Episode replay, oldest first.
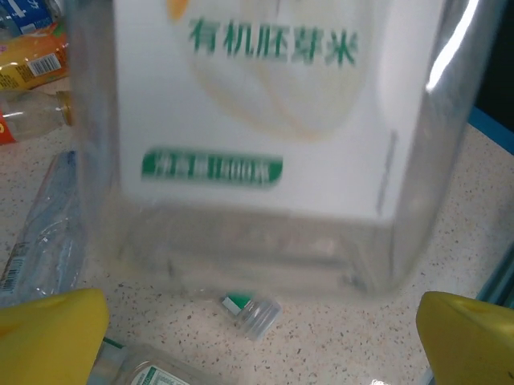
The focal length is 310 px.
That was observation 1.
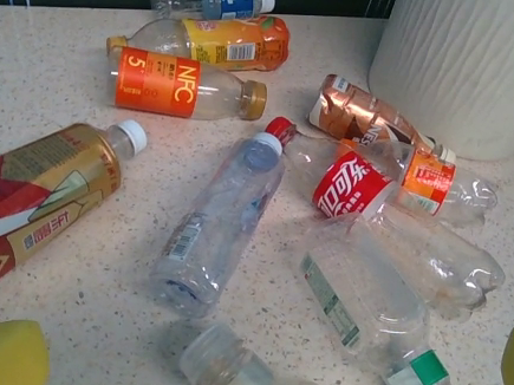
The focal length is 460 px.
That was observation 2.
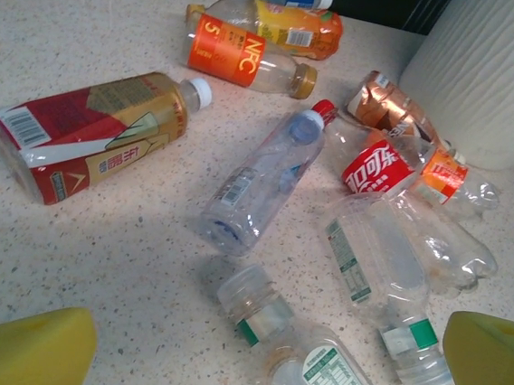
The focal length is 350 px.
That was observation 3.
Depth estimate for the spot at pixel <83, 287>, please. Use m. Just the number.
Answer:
0.259
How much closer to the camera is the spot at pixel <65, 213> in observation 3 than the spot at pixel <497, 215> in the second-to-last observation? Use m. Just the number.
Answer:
0.201
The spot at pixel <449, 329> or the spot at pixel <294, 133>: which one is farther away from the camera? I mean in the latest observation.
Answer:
spot at pixel <294, 133>
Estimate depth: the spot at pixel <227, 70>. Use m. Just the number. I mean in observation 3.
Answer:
0.397
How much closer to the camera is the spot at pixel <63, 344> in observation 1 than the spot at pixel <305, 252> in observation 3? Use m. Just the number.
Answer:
0.255
